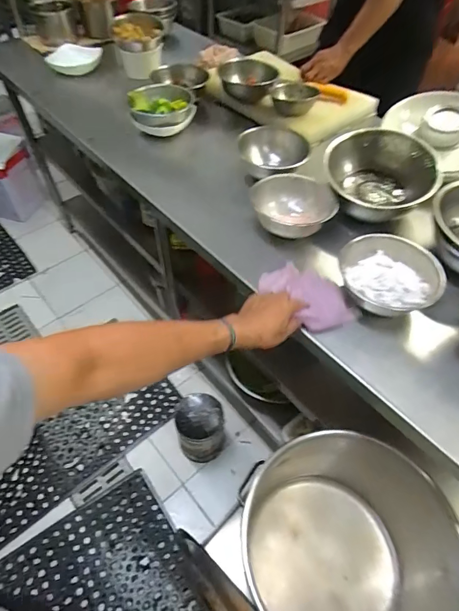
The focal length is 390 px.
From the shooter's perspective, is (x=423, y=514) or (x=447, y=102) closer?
(x=423, y=514)

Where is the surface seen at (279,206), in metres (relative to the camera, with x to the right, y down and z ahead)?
(0.104, -0.207, 0.813)

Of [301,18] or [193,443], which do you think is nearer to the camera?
[193,443]

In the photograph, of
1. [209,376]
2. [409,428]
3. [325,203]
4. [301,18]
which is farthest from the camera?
[301,18]

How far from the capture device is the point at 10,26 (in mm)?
1888

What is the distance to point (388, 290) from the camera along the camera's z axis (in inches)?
25.53

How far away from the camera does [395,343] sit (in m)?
0.662

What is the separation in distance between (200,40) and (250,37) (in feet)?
2.140

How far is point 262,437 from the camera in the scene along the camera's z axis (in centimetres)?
135.4

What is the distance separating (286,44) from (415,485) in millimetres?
1985

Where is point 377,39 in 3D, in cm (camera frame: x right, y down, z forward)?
(39.5, -71.4, 104.8)

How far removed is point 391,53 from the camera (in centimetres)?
110.9

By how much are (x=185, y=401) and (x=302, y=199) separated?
0.715m

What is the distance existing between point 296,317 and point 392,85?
3.282ft

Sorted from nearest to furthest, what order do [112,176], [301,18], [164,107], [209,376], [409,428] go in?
[409,428], [164,107], [112,176], [209,376], [301,18]

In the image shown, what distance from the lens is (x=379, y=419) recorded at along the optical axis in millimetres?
1044

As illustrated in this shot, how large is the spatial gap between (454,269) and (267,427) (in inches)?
30.93

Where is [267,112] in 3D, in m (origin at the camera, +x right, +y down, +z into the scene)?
(0.099, -0.506, 1.022)

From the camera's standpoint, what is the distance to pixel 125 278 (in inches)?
67.66

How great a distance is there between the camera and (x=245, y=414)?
4.699 ft

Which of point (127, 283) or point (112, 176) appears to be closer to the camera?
point (112, 176)

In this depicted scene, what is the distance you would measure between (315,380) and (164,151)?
2.482 feet

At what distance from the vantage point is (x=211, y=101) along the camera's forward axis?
1016 mm
